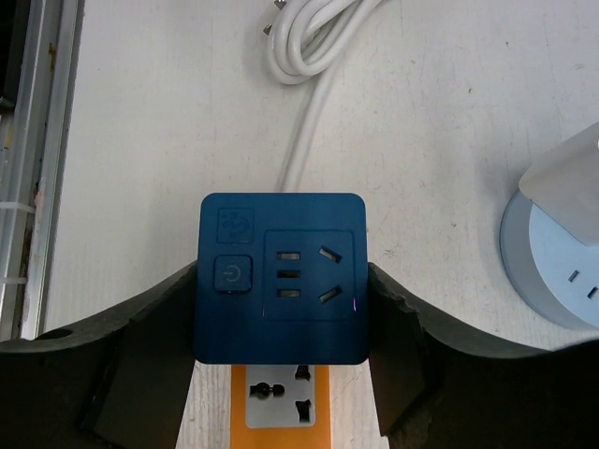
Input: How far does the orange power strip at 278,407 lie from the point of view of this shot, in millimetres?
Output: 163
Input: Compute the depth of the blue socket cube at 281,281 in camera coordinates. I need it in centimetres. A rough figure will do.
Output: 12
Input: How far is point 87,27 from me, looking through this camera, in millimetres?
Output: 248
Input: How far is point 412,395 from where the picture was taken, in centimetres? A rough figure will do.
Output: 8
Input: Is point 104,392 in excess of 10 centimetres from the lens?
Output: no
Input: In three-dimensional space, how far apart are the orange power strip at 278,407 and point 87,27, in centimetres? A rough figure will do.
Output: 27
